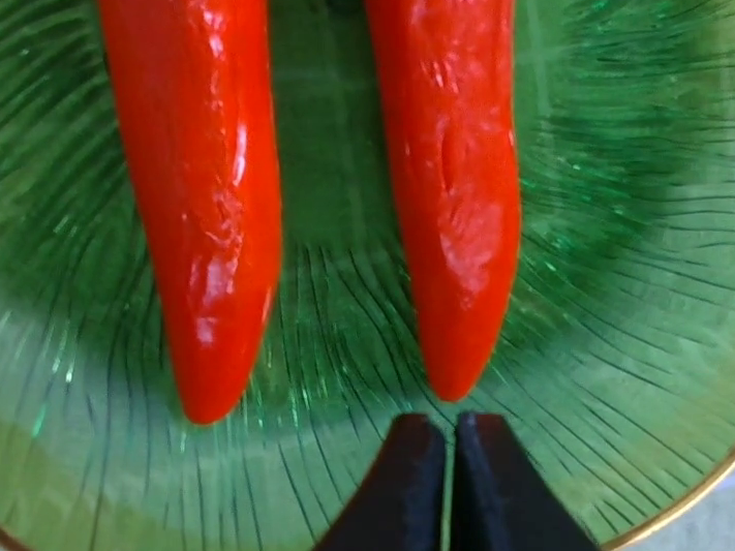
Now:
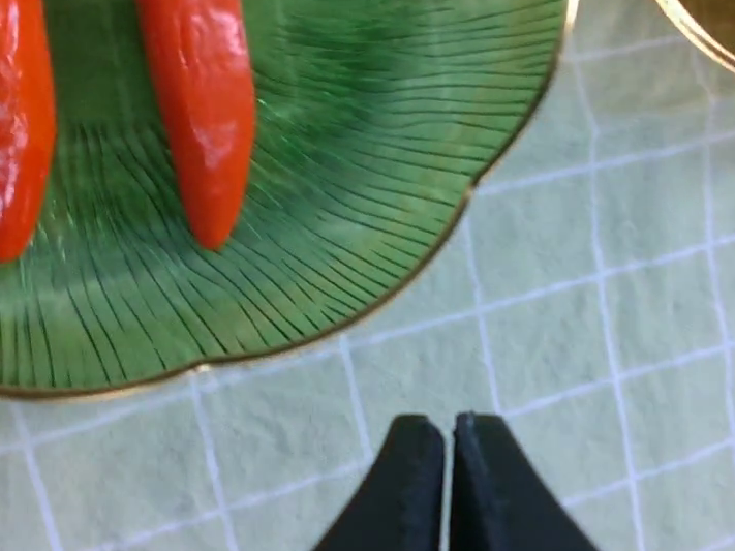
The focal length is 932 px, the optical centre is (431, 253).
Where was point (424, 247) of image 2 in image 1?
[728, 422]
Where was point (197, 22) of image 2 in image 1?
[464, 135]
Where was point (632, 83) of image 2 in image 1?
out of view
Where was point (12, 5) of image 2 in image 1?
[241, 121]
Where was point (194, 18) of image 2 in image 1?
[461, 130]
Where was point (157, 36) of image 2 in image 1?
[409, 149]
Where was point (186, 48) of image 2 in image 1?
[447, 166]
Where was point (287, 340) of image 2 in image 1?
hidden
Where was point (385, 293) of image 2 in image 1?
[677, 483]
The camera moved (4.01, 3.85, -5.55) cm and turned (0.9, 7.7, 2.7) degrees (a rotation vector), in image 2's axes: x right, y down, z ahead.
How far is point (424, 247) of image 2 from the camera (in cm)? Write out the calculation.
Same point in image 1: (728, 422)
Lens distortion: small
Without the rotation = (728, 422) rotated by (-0.9, -7.7, -2.7) degrees = (603, 420)
Disparity in x = 603 - 424 = 179 px
Pixels from centre = 603 - 431 = 172 px
Depth = (focal length · move right - pixels from centre · move ahead) / disparity = (932 · 4.01 - 172 · (-5.55)) / 179 = (3737.32 - (-954.6)) / 179 = 4691.92 / 179 = 26.2 cm
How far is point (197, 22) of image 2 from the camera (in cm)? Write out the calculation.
Same point in image 1: (464, 135)
Lens distortion: small
Without the rotation = (464, 135) rotated by (-0.9, -7.7, -2.7) degrees = (333, 151)
Disparity in x = 333 - 197 = 136 px
Pixels from centre = 333 - 431 = -98 px
Depth = (focal length · move right - pixels from centre · move ahead) / disparity = (932 · 4.01 - (-98) · (-5.55)) / 136 = (3737.32 - 543.9) / 136 = 3193.42 / 136 = 23.5 cm
